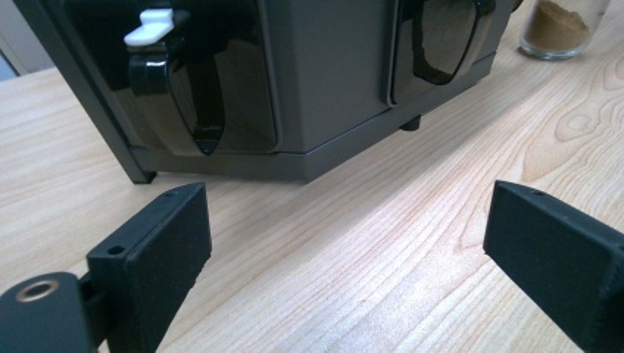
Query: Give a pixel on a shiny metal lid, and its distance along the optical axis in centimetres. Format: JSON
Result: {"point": null, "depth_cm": null}
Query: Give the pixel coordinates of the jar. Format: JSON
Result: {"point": [562, 25]}
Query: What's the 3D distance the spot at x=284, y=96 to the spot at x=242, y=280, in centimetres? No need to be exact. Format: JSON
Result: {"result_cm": 5}
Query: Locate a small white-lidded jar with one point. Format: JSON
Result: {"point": null}
